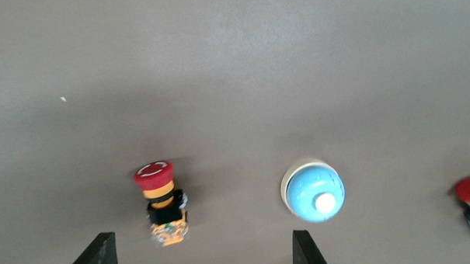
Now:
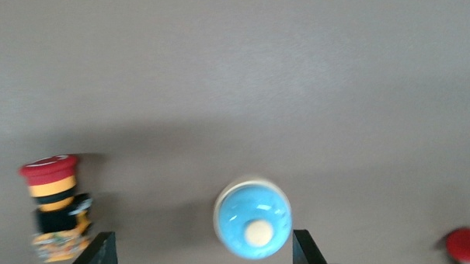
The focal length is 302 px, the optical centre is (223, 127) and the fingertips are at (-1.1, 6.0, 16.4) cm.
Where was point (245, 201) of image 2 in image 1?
[308, 181]
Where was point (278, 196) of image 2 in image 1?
[331, 171]
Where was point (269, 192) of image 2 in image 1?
[323, 169]
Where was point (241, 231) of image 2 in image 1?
[312, 203]
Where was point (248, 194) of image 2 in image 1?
[308, 175]
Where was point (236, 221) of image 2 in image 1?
[306, 196]
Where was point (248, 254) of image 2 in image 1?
[320, 218]
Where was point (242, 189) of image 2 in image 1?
[303, 170]
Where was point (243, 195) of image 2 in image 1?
[306, 175]
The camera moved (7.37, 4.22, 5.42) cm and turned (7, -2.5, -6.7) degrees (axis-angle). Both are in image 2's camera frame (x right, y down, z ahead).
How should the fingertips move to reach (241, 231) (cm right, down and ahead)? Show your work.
Same point in image 1: (312, 203)
Lens distortion: small
Without the rotation = (312, 203) rotated by (-7, 2.5, 6.7) degrees = (318, 256)
Shift in x = 318 - 241 = 77 px
Pixels from centre = 318 - 223 = 95 px
Depth = (focal length · move right - pixels from centre · move ahead) / shift = (302 · 7.37 - 95 · 5.42) / 77 = (2225.74 - 514.9) / 77 = 1710.84 / 77 = 22.2 cm
Right of the camera = (x - centre x) · depth / focal length = (241 - 223) · 22.2 / 302 = 1.3 cm
Down from the camera = (y - centre y) · depth / focal length = (231 - 127) · 22.2 / 302 = 7.6 cm
Offset = (right, down, depth) - fingertips = (1.3, 7.6, 22.2) - (-1.1, 6.0, 16.4) = (2.4, 1.6, 5.8) cm
Is that point where the fingertips would close? no
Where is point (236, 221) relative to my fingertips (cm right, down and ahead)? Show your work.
Same point in image 1: (306, 196)
Lens distortion: small
Without the rotation = (306, 196) rotated by (-7, 2.5, 6.7) degrees = (313, 248)
Shift in x = 313 - 236 = 77 px
Pixels from centre = 313 - 223 = 90 px
Depth = (focal length · move right - pixels from centre · move ahead) / shift = (302 · 7.37 - 90 · 5.42) / 77 = (2225.74 - 487.8) / 77 = 1737.94 / 77 = 22.6 cm
Right of the camera = (x - centre x) · depth / focal length = (236 - 223) · 22.6 / 302 = 1.0 cm
Down from the camera = (y - centre y) · depth / focal length = (221 - 127) · 22.6 / 302 = 7.0 cm
Offset = (right, down, depth) - fingertips = (1.0, 7.0, 22.6) - (-1.1, 6.0, 16.4) = (2.1, 1.0, 6.2) cm
Is that point where the fingertips would close? no
